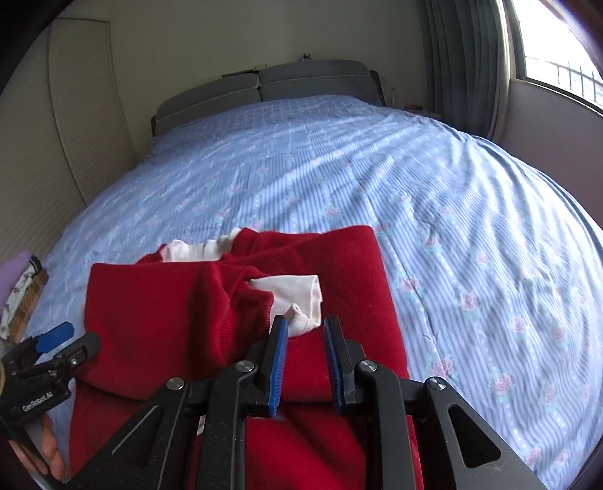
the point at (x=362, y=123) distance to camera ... 29.0 inches
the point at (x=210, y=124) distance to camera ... 45.9 inches
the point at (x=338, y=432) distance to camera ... 4.8 inches
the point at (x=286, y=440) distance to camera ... 4.9 inches
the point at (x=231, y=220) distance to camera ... 12.0 inches
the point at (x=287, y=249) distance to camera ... 8.5 inches
